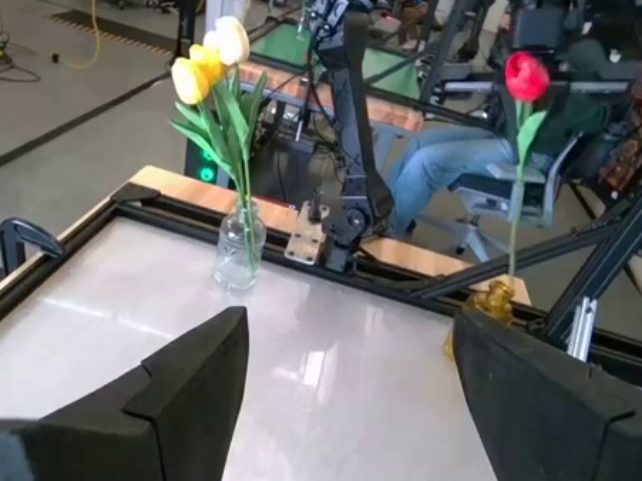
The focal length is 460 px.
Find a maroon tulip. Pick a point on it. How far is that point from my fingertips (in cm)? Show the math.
Where the fingertips would meet: at (357, 332), depth ≈ 11.0 cm
Maroon tulip: at (525, 70), depth ≈ 43.8 cm
Forward = object depth − fingertip depth = 43.8 − 11.0 = 32.8 cm
Right of the fingertips ≈ 19.2 cm
Down from the fingertips ≈ -19.3 cm
Total distance = √(forward² + right² + down²) = √(32.8² + 19.2² + (-19.3)²) = 42.6 cm
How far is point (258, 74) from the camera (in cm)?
169.4
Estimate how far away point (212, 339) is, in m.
0.08
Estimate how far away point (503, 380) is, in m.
0.08
